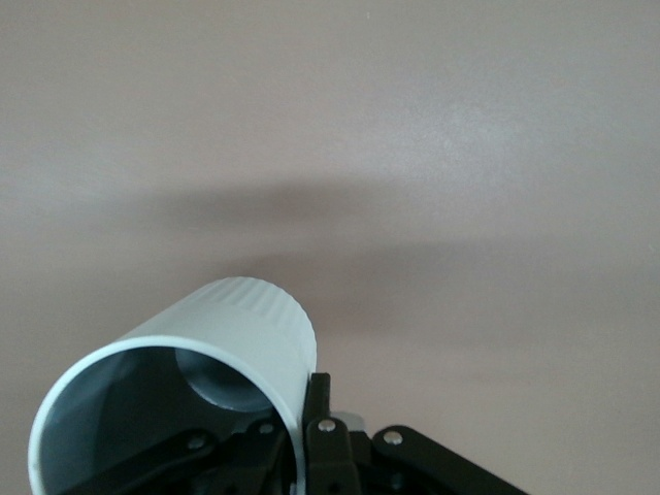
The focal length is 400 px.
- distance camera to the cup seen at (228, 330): 13.3cm
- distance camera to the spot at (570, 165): 27.0cm
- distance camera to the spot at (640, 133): 26.2cm
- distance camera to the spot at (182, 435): 11.0cm
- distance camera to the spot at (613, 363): 29.4cm
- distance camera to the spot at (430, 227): 28.5cm
